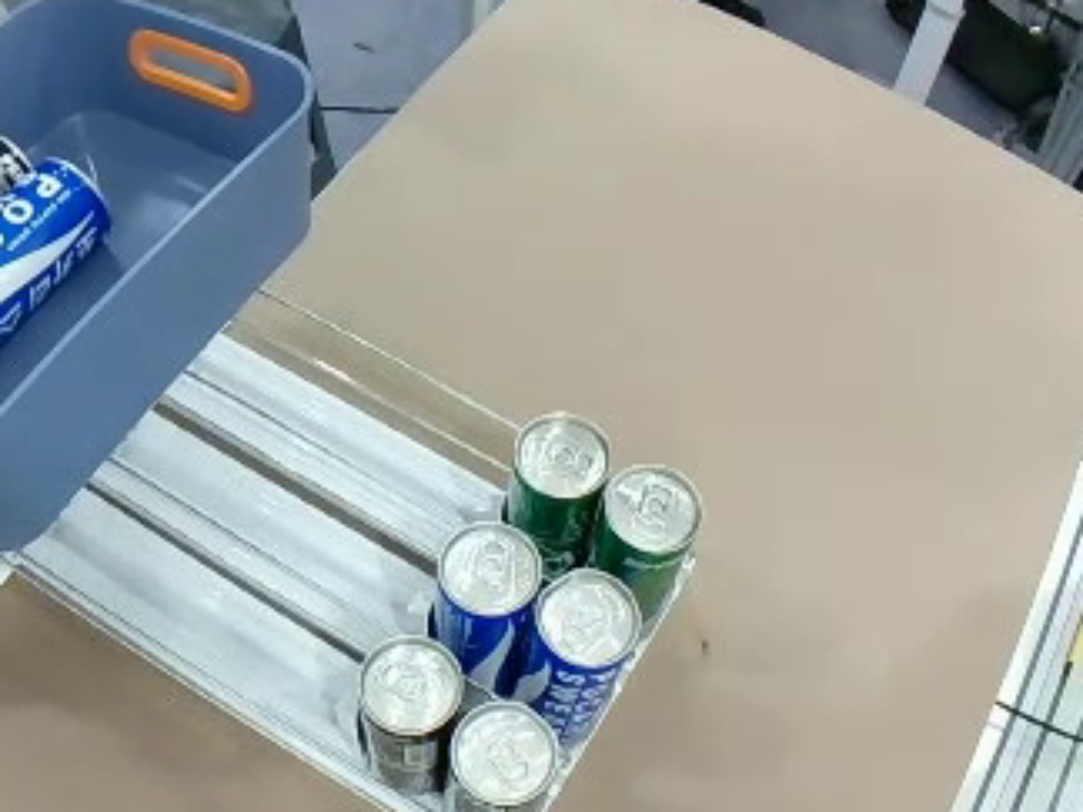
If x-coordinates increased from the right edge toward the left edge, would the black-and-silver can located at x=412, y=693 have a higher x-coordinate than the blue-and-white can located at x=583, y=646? yes
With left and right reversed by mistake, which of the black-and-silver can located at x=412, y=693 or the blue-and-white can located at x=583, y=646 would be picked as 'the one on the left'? the blue-and-white can
